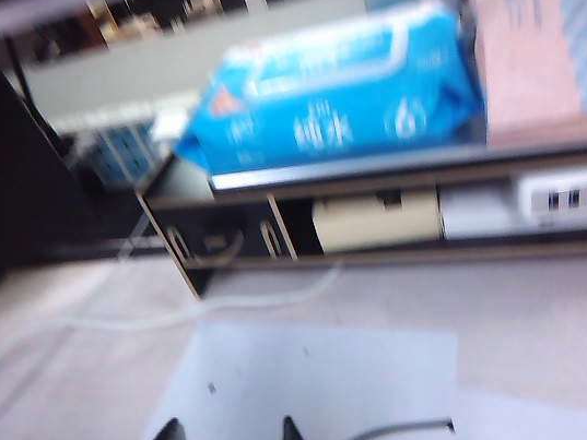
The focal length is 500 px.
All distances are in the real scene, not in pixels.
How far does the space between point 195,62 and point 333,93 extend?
0.961 feet

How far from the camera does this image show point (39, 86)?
24.77 inches

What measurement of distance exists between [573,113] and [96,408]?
0.380 metres

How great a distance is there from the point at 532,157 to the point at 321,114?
0.127m

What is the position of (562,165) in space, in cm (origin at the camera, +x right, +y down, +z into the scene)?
(15.5, -3.1, 29.2)

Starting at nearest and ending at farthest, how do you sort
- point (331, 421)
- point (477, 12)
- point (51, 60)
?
point (477, 12) → point (331, 421) → point (51, 60)

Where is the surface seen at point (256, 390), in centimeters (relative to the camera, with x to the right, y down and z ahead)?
(-2.7, 12.3, 35.7)

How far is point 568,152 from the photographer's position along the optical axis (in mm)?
288

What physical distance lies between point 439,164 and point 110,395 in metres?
0.304

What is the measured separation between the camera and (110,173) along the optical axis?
65.3 centimetres

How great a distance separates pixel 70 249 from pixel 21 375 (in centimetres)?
16.6

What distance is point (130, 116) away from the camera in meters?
0.597

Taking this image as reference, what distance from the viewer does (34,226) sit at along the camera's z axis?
478 millimetres

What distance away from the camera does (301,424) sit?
12.84 inches

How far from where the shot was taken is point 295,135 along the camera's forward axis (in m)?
0.326

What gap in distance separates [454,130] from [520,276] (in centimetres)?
13.0

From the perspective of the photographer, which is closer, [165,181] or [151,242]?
[165,181]

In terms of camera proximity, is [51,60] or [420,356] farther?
[51,60]

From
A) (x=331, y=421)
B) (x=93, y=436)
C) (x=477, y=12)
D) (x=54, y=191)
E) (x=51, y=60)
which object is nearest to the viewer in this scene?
(x=477, y=12)

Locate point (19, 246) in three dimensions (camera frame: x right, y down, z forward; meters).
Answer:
(-0.268, 0.026, 0.482)

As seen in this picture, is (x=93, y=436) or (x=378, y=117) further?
(x=93, y=436)

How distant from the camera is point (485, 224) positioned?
0.348 metres

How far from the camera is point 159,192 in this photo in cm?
38.9
